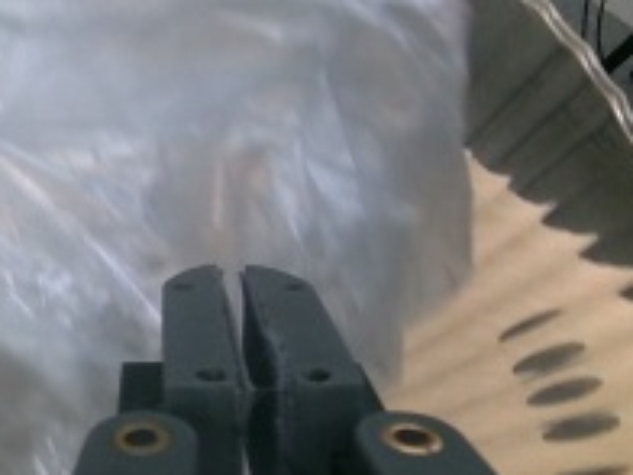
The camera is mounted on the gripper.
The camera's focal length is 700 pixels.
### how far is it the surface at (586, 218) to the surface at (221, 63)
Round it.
4 in

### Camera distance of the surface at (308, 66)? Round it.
7 in

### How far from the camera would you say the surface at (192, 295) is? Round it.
4 in

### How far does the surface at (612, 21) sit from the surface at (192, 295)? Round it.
64 in

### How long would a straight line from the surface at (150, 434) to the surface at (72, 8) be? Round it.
6 in

